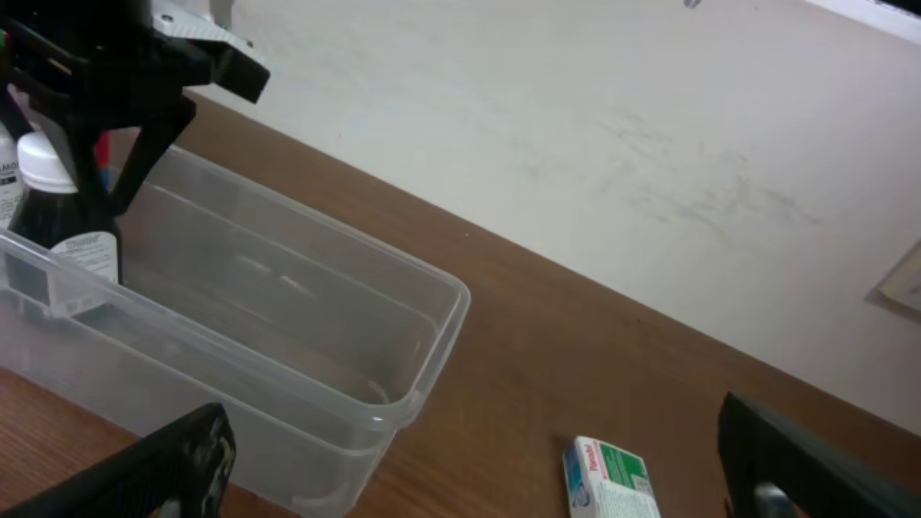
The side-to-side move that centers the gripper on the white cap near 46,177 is twenty centimetres left.
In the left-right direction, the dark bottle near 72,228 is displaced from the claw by twenty centimetres left.
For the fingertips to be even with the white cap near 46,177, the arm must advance fifteen centimetres.
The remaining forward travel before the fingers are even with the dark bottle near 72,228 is fifteen centimetres.
